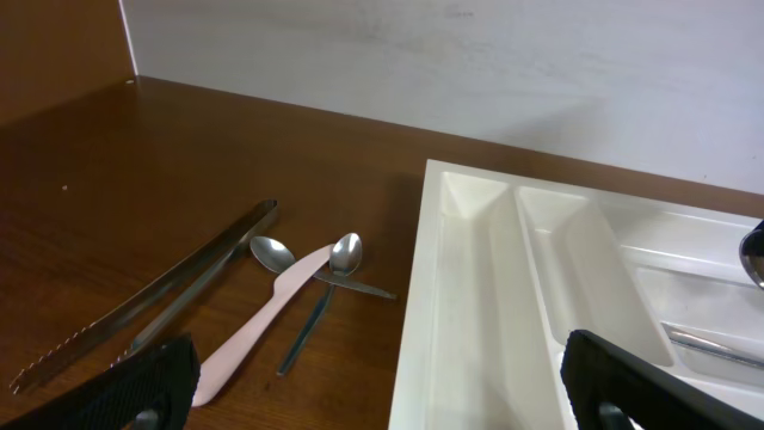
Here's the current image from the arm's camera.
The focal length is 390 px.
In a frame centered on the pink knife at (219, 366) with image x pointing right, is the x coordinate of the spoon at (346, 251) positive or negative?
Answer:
positive
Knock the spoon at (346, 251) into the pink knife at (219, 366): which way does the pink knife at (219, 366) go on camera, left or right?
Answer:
left
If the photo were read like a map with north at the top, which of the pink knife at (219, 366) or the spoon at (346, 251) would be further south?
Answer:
the pink knife
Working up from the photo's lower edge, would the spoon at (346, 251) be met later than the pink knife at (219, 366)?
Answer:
yes
